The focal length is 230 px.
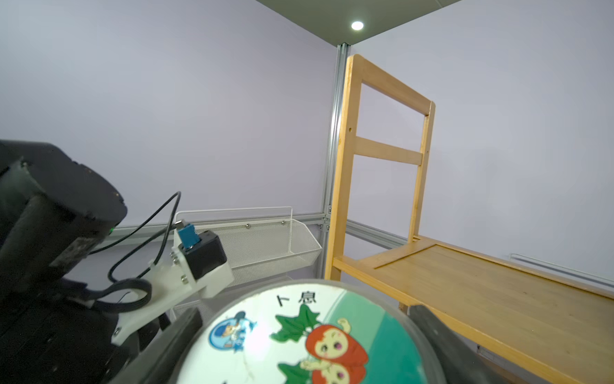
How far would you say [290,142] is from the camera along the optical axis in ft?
2.29

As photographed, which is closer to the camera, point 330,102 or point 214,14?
point 214,14

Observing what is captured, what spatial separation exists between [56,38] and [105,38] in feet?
0.21

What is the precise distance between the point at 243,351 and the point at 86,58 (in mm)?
551

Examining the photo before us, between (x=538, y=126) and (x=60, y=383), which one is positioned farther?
(x=538, y=126)

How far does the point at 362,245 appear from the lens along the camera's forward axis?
2.395 feet

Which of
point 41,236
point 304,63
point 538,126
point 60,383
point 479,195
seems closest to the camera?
point 41,236

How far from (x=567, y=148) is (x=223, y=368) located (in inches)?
23.50

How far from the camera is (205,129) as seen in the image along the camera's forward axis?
0.54 m

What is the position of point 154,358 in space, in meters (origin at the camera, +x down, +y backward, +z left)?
(0.045, -0.069, 0.045)

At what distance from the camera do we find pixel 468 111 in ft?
1.69

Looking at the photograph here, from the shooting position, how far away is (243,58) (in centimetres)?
57.0

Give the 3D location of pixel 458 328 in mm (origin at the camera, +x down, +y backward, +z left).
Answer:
(95, -179, -113)

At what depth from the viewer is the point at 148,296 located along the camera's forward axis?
0.588 ft

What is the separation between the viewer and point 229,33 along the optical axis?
54.0cm

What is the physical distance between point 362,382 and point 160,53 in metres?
0.59

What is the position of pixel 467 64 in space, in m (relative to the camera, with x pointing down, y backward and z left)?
(-0.264, -0.516, -0.356)

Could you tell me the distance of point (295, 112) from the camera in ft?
2.28

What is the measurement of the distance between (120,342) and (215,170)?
17.06 inches

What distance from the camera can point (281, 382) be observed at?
6.6cm

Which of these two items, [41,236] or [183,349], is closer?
[183,349]

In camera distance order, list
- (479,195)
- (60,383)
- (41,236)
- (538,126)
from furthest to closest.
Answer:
(479,195) → (538,126) → (60,383) → (41,236)

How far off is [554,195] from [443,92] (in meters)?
0.29
